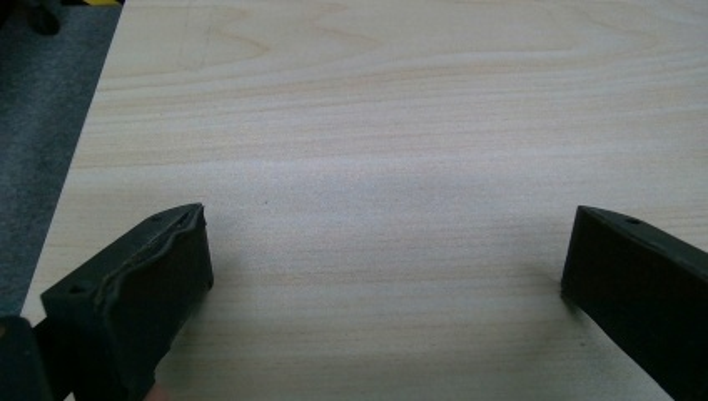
Of the spot at [505, 176] and the spot at [508, 343], the one with the larger depth is the spot at [505, 176].
The z-distance from the camera to the spot at [363, 283] is 10.1 centimeters.
Between the spot at [508, 343] and the spot at [374, 380], the distance is 3.6 centimeters.
When the spot at [453, 72] and the spot at [500, 366] are compared by distance to the camera, the closer is the spot at [500, 366].
Judging by eye, the spot at [374, 380] is 9.1 centimeters from the camera.
In this image, the depth of the spot at [550, 253] is roughly 10.5 centimeters.
The straight-line distance between the spot at [550, 253] and the spot at [453, 72] is 7.2 centimeters.
